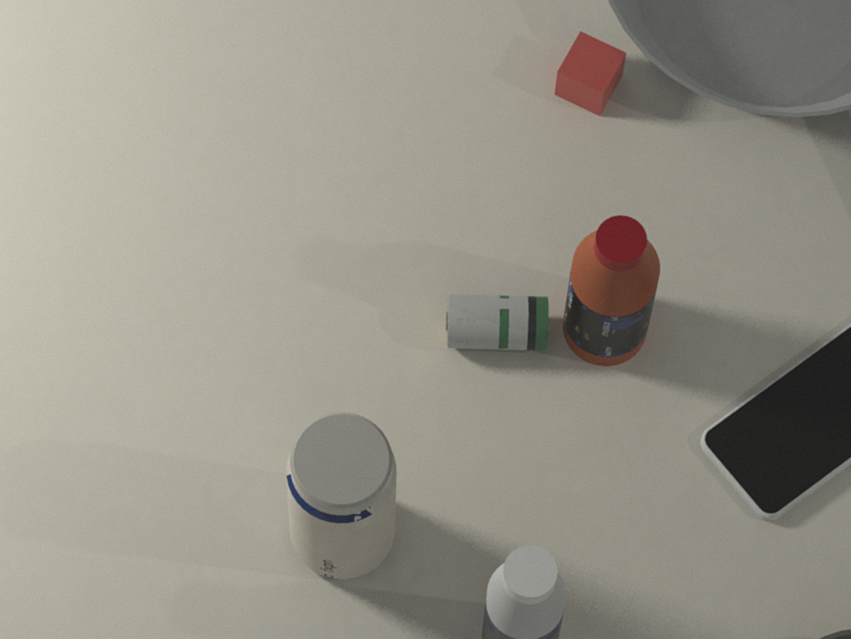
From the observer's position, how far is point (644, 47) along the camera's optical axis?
1.990 meters

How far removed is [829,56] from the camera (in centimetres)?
203.2

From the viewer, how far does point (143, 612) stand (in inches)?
74.27

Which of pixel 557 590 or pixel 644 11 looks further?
pixel 644 11

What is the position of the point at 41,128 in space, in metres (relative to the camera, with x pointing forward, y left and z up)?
(2.007, 0.242, 0.120)

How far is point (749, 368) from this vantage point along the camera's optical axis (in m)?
1.954

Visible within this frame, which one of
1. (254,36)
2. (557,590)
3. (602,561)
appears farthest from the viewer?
(254,36)

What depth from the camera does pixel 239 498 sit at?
1915 mm

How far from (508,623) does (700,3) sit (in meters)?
0.474

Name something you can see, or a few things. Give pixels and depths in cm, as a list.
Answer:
- battery (497,322): 192.8 cm

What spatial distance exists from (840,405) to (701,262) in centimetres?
12.7

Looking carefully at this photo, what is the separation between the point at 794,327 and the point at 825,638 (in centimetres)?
21.2

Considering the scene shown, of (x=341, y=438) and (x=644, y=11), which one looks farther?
(x=644, y=11)

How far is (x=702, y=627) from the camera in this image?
1.890 meters

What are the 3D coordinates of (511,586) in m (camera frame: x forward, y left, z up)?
(1.751, -0.047, -0.147)

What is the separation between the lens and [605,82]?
6.531 feet

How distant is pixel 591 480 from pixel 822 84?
30.7 centimetres

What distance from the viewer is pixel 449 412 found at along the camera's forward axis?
1.939m
